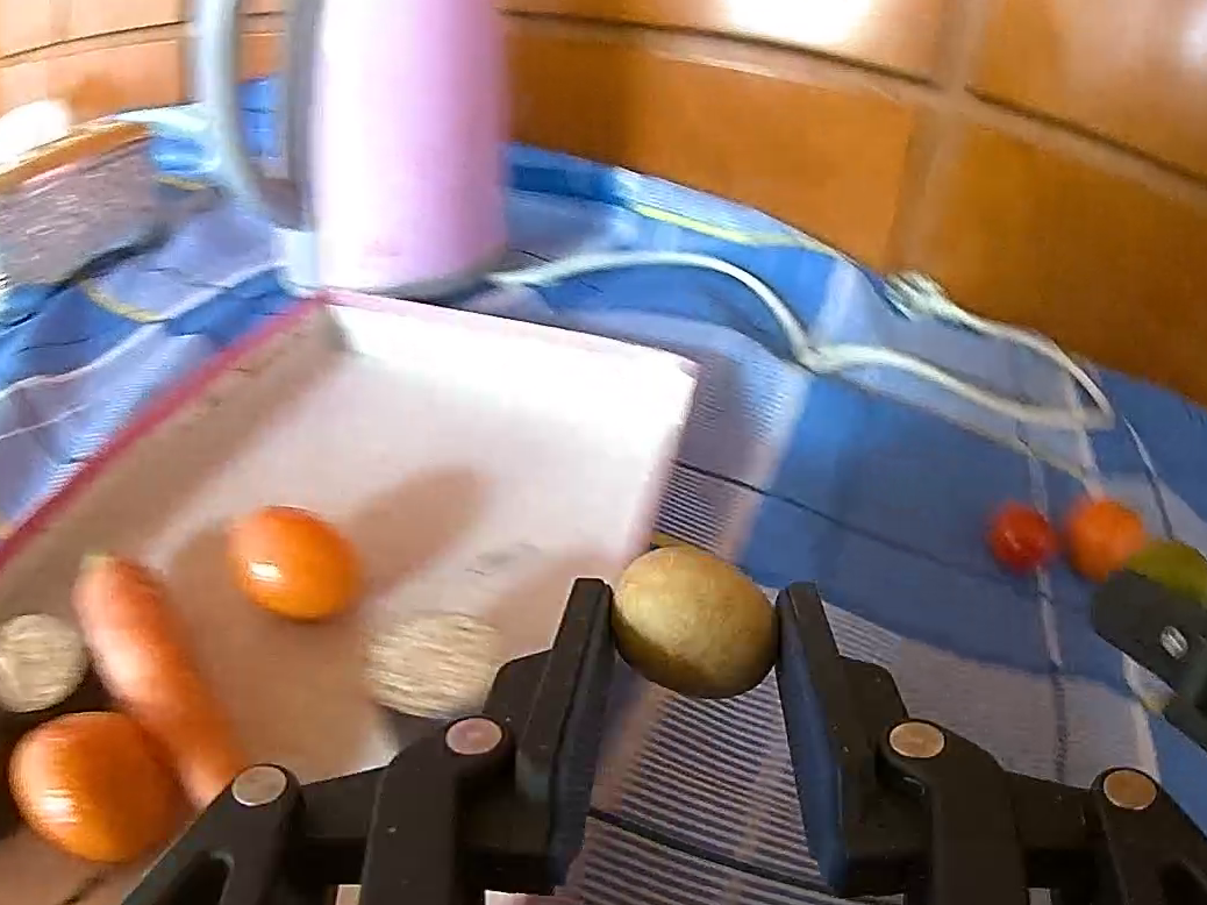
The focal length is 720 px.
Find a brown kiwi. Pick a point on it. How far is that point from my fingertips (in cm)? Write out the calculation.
Where the fingertips would meet: pixel (689, 599), depth: about 13.1 cm
Brown kiwi: pixel (694, 635), depth: about 10.8 cm
Ahead = object depth - fingertip depth = 10.8 - 13.1 = -2.3 cm
Right of the fingertips: about 0.1 cm
Down from the fingertips: about 0.0 cm
Total distance = sqrt(ahead^2 + right^2 + down^2) = sqrt((-2.3)^2 + 0.1^2 + 0.0^2) = 2.3 cm
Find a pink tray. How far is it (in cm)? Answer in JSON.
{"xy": [512, 405], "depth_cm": 30.2}
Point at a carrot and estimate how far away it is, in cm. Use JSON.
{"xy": [157, 668], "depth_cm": 13.2}
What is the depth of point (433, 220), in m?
0.36
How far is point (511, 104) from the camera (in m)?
0.52
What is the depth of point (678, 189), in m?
0.50
